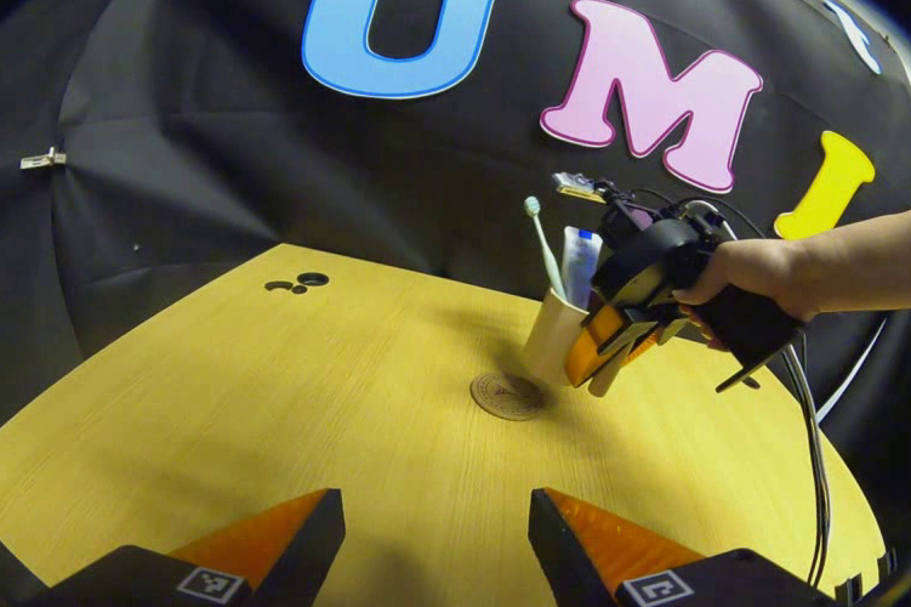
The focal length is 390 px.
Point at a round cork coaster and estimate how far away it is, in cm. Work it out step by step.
Location: (507, 395)
Endpoints: (472, 382), (541, 409)
Span in pixels = sqrt((541 - 472)^2 + (409 - 382)^2) = 74 px
Actual span: about 8.8 cm
Depth = focal length * actual span / span in pixels = 390 * 8.8 / 74 = 46.4 cm
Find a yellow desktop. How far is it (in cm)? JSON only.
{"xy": [345, 425], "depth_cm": 34.8}
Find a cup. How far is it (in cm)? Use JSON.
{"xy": [552, 338], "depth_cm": 37.3}
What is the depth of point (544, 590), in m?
0.22
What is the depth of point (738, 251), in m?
0.20
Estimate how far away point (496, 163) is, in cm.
54.8
